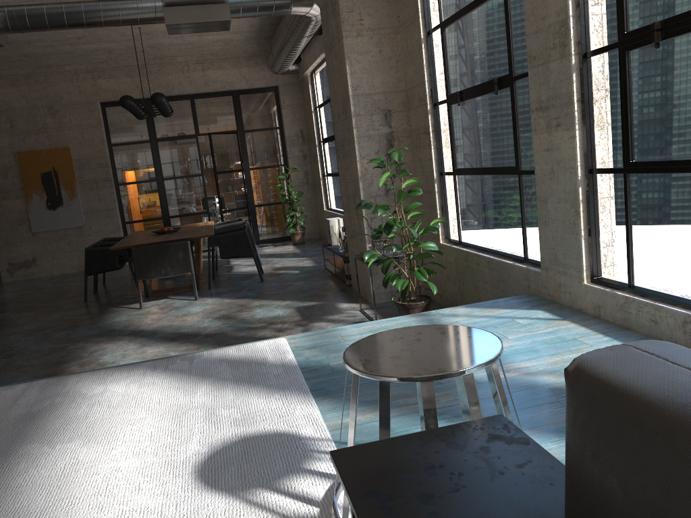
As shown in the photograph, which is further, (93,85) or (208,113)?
(208,113)

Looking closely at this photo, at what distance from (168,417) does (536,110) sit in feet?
8.97

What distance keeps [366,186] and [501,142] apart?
75.4 inches

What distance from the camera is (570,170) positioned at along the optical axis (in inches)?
135

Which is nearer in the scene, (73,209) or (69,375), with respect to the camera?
(69,375)

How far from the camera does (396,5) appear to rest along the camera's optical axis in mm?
5818

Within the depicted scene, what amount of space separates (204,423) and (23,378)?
331cm

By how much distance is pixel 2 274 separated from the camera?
11186 mm

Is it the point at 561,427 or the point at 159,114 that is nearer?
the point at 561,427

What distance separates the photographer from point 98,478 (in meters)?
2.15

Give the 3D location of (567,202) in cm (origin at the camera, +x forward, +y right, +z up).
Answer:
(350, 130, 33)

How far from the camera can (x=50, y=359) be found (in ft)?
18.1

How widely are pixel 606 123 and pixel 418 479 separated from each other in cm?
261

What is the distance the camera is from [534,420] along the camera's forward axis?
87.2 inches

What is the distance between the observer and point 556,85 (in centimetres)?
343

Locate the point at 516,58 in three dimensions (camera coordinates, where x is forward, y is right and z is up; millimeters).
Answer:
(3946, 1128, 1324)

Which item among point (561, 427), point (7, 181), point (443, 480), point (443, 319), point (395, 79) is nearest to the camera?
point (443, 480)

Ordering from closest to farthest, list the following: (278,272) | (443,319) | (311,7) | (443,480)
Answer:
(443,480) → (443,319) → (311,7) → (278,272)

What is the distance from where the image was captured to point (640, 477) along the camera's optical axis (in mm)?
740

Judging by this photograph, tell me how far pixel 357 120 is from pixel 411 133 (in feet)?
1.83

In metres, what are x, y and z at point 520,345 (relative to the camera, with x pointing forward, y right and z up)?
(3.04, 0.89, -0.44)

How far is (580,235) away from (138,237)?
677 cm

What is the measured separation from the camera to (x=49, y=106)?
10986 mm
